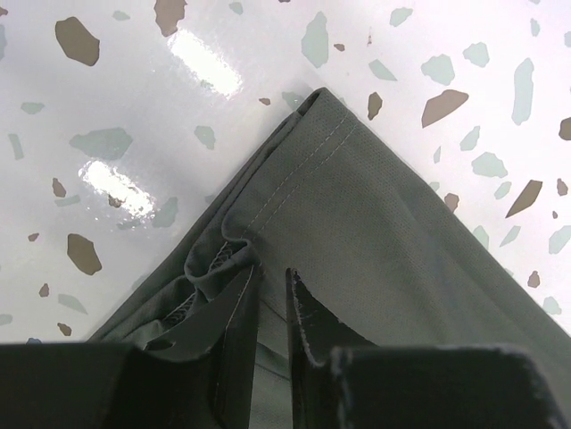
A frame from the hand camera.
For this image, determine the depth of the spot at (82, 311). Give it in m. Roughly 0.167 m from the viewpoint.
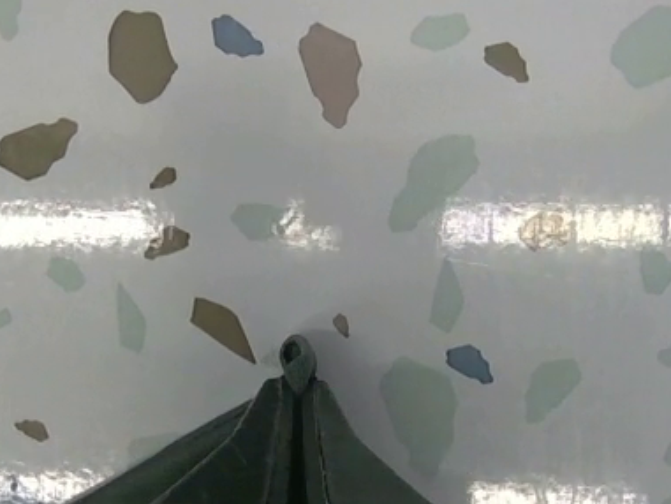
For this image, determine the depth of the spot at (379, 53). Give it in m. Roughly 0.147 m from the viewpoint.
